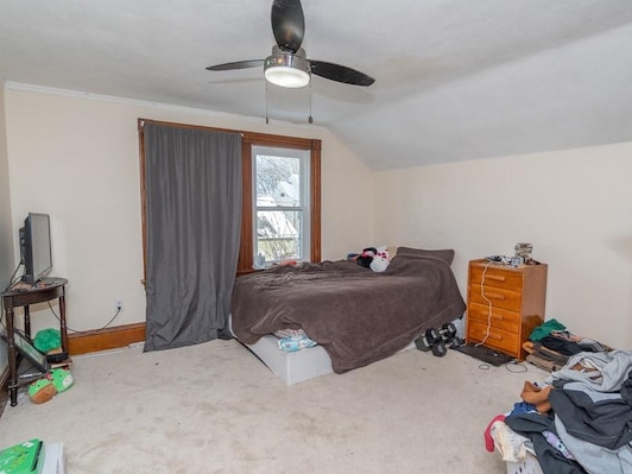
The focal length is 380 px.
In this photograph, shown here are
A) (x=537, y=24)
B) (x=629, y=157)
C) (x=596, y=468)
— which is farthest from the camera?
(x=629, y=157)

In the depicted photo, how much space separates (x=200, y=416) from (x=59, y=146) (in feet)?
8.45

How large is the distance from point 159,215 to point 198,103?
3.71ft

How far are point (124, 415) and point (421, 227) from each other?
3.40m

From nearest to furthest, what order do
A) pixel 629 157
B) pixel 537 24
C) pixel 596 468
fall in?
1. pixel 596 468
2. pixel 537 24
3. pixel 629 157

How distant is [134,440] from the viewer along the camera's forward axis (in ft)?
7.21

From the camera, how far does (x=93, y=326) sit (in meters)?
3.58

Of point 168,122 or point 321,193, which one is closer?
point 168,122

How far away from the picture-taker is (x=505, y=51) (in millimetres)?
2369

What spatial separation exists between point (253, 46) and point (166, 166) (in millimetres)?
1677

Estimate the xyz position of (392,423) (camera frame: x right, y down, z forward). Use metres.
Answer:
(0.46, 1.12, 2.28)

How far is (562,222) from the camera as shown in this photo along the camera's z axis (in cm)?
315

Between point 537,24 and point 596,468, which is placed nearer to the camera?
point 596,468

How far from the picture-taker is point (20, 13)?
6.85ft

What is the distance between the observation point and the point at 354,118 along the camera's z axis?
410 cm

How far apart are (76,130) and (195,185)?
1065 millimetres

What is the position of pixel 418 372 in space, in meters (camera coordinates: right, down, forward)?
(0.81, 1.06, 2.97)

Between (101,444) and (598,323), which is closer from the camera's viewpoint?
(101,444)

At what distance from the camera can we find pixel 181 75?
2954 millimetres

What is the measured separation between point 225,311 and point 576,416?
3.15m

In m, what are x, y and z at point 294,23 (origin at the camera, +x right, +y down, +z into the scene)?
(-0.10, -0.98, 1.77)

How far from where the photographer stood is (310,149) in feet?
15.0

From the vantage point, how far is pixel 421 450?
2017 millimetres
